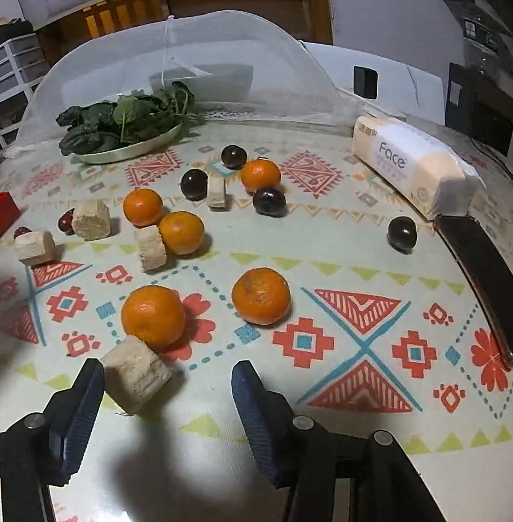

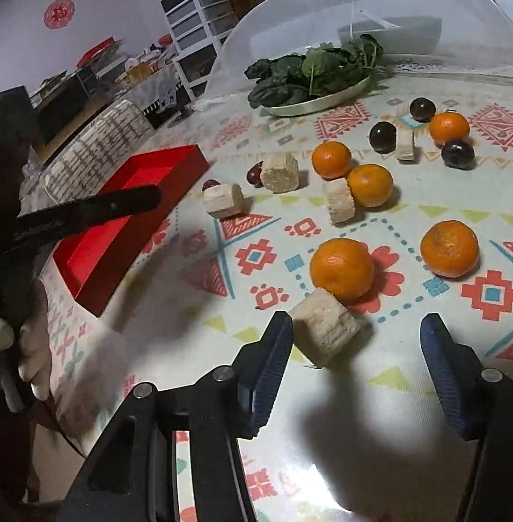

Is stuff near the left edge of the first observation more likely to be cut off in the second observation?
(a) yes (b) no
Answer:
(b)
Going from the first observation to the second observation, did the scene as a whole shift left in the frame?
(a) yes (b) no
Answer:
(b)
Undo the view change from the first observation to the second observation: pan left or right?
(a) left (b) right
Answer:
(b)
